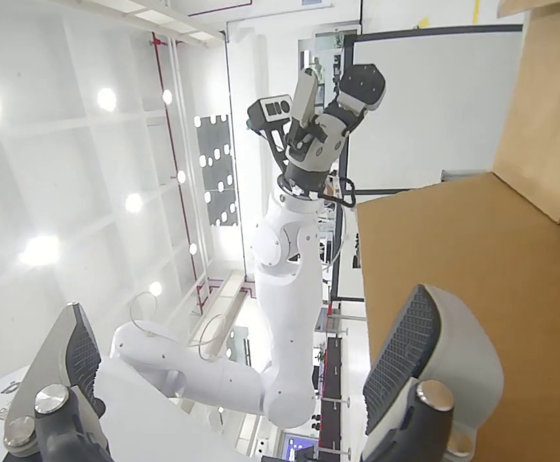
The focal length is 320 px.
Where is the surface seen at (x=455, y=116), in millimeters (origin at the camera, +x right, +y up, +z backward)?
(413, 264, -833)

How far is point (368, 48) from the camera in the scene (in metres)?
0.81

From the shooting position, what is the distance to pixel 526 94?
263 mm

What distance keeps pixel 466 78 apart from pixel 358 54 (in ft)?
0.82

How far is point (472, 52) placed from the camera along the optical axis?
78.2 centimetres

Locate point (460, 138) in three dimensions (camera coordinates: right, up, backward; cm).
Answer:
(43.5, 21.6, -85.0)

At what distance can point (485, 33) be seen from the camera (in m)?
0.77

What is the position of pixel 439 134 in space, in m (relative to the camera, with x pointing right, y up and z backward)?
(0.386, 0.226, -0.852)

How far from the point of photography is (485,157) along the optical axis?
33.90 inches

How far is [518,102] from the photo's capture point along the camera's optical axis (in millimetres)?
276

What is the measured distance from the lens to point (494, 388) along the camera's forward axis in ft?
0.29

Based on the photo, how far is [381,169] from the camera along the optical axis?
2.948 feet

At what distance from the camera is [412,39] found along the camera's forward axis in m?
0.79
